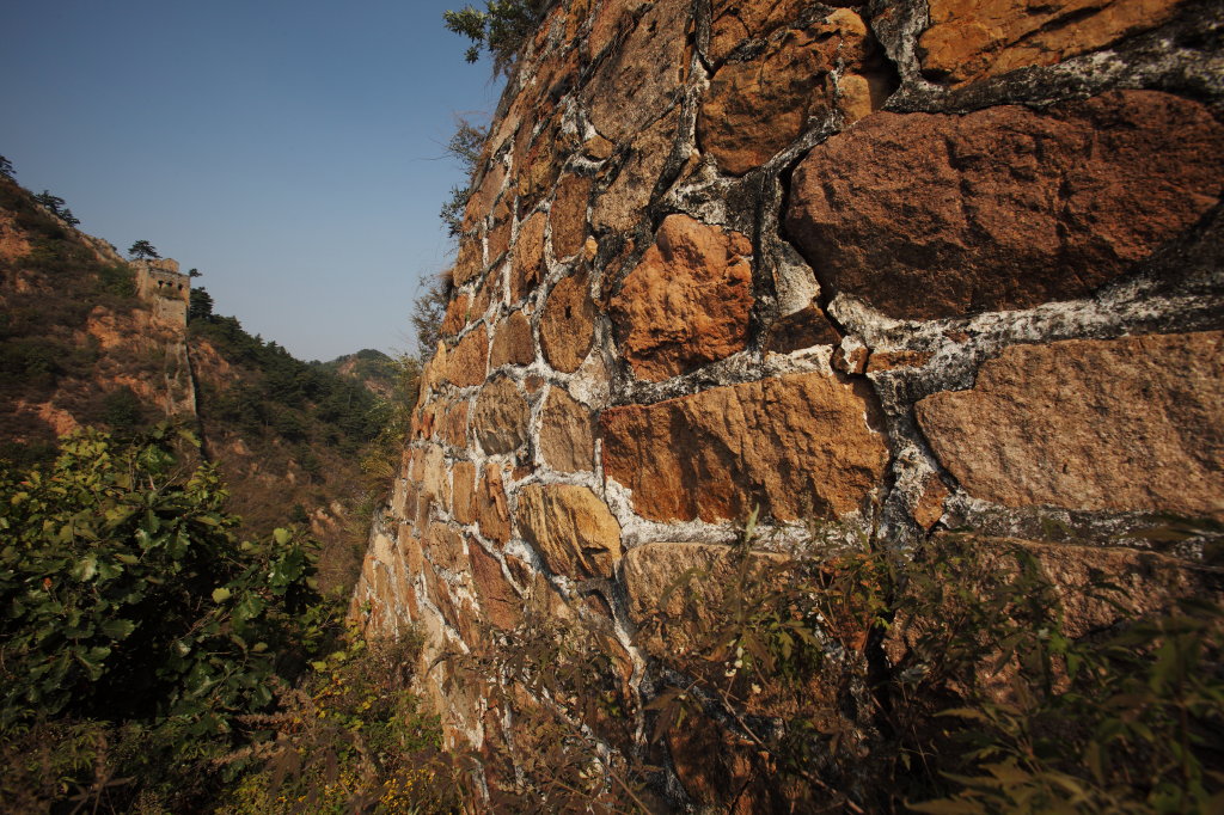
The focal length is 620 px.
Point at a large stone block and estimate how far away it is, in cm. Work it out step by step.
Position in the image: (748, 449)
Endpoints: (604, 459), (882, 440)
Size in the image = √((882 - 604)² + (459 - 440)²) = 279 px
Actual size ≈ 45.0 cm
Distance from the camera = focal length × actual size / size in the image = 620 × 45.0 / 279 = 100.0 cm
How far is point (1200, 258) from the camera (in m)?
0.677
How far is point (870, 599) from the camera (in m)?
0.796
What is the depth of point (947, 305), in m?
0.838
